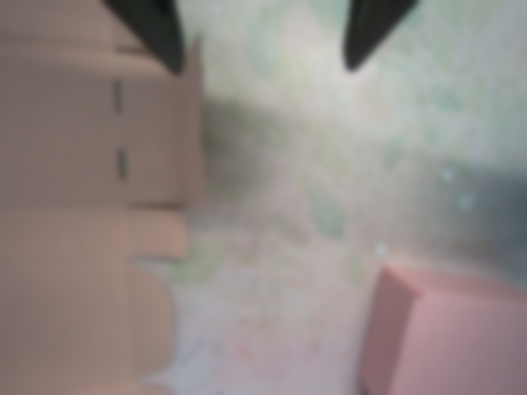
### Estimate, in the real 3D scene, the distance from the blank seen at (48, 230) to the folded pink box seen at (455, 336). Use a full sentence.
Going straight from the blank seen at (48, 230) to the folded pink box seen at (455, 336) covers 0.328 meters.

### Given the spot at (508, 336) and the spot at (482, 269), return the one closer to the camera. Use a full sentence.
For the spot at (508, 336) versus the spot at (482, 269), closer to the camera is the spot at (508, 336).

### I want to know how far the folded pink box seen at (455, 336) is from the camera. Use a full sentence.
The camera depth at the folded pink box seen at (455, 336) is 0.189 meters.

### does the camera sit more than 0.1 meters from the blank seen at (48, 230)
yes

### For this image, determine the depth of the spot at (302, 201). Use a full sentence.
The camera sees the spot at (302, 201) at a depth of 0.193 meters.

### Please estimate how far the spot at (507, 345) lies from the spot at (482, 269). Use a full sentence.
distance from the spot at (507, 345) to the spot at (482, 269) is roughly 0.066 meters

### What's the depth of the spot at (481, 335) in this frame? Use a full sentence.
Seen from the camera, the spot at (481, 335) lies at a depth of 0.193 meters.

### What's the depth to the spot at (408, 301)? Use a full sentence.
From the lens, the spot at (408, 301) is about 0.181 meters away.

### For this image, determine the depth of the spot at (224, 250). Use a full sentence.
Looking through the camera, the spot at (224, 250) is about 0.188 meters away.

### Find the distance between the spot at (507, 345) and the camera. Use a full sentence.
From where the picture was taken, the spot at (507, 345) is about 0.199 meters away.

